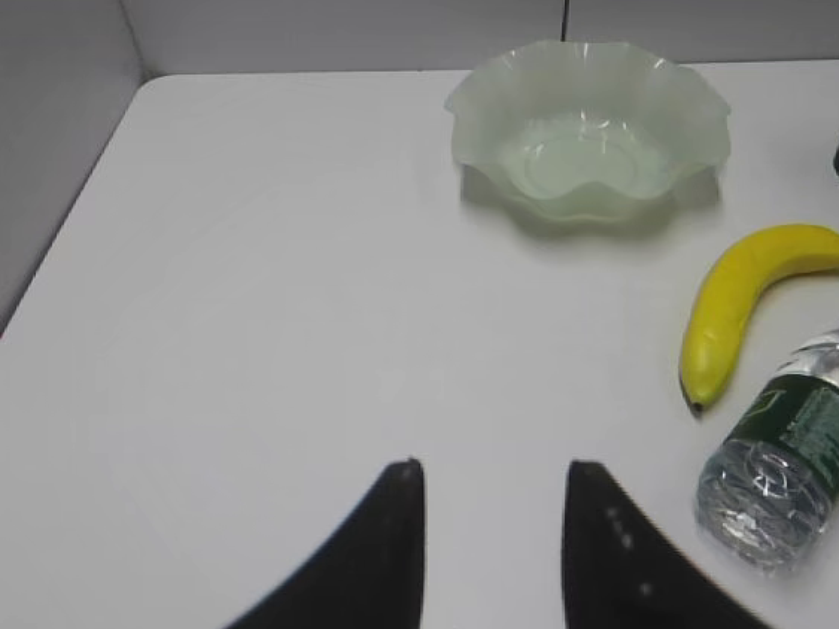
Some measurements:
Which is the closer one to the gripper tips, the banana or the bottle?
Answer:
Looking at the banana and the bottle, the one closer to the robot's fingers is the bottle.
